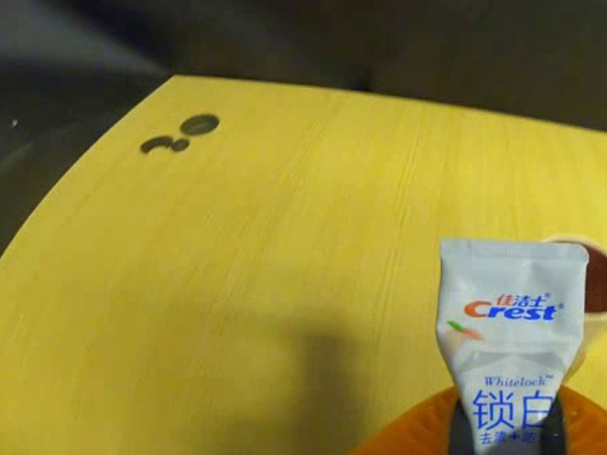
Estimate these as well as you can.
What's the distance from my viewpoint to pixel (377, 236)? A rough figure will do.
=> Approx. 40 cm.
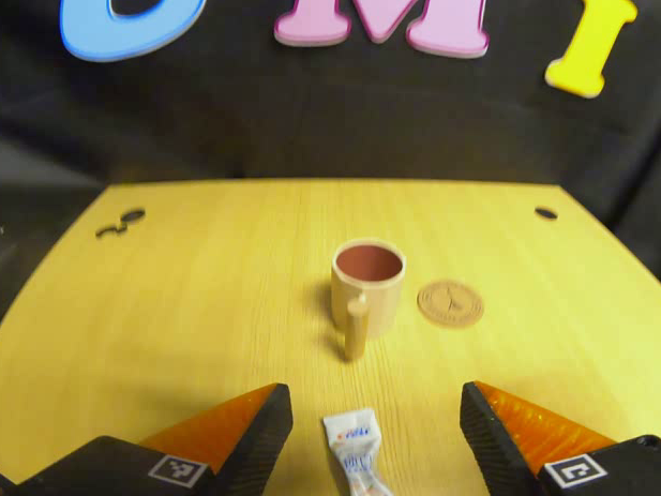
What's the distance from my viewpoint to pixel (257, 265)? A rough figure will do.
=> Approx. 50 cm.
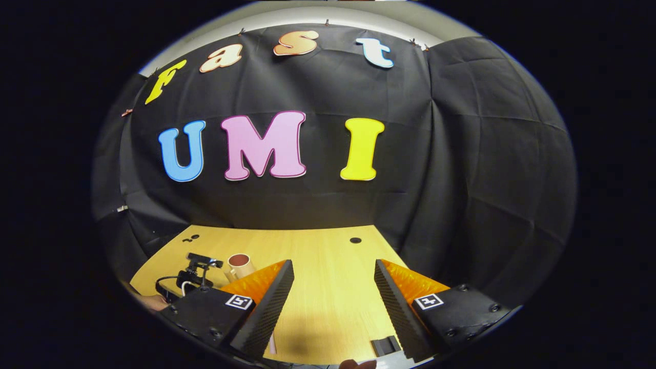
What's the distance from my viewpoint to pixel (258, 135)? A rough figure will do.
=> Approx. 59 cm.
